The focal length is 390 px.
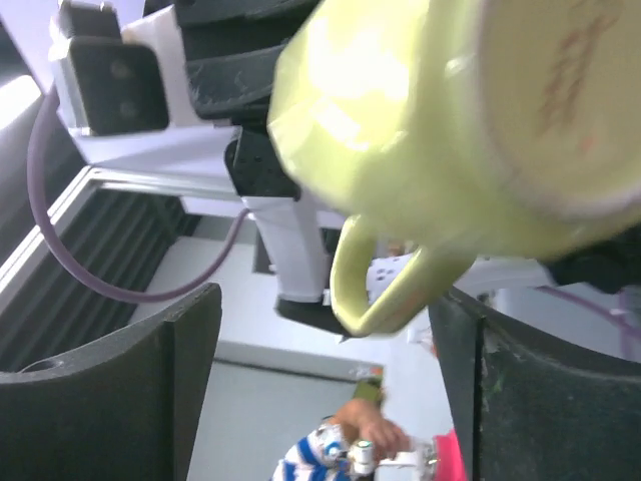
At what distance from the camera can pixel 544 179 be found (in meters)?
0.06

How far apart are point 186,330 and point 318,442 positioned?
47.01 inches

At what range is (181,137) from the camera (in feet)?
2.52

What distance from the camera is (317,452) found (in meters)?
1.15

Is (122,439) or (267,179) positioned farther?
(267,179)

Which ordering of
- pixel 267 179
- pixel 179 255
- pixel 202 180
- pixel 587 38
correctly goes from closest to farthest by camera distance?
pixel 587 38, pixel 267 179, pixel 202 180, pixel 179 255

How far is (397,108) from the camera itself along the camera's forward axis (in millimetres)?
61

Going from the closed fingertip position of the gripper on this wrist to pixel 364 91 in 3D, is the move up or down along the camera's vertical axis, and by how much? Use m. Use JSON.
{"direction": "up", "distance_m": 0.043}

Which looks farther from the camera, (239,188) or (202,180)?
(202,180)

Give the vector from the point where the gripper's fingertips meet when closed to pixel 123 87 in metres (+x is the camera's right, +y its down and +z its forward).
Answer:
(-0.095, -0.090, 0.034)

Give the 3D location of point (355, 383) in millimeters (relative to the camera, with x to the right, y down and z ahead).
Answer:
(193, 950, 2715)

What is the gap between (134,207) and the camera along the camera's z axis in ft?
8.99

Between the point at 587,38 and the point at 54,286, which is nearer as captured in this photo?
the point at 587,38

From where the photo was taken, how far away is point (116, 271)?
103.16 inches

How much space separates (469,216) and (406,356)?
2539mm

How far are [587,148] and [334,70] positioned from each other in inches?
1.83

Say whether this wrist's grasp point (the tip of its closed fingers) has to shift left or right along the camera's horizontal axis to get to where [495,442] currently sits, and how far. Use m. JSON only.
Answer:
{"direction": "right", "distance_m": 0.040}

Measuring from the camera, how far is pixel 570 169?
0.06 m

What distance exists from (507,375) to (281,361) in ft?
9.27

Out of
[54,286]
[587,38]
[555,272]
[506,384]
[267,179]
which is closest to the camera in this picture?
[587,38]

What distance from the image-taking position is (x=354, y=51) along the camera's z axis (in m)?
0.07

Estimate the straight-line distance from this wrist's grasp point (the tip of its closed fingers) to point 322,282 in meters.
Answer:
0.31

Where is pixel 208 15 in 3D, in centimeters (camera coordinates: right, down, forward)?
(-4.9, -9.5, 16.1)

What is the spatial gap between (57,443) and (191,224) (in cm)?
364.2

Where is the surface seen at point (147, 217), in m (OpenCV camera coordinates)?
(-1.325, -0.206, 2.891)

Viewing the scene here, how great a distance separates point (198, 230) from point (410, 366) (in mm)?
2140

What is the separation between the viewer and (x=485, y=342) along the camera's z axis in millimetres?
94
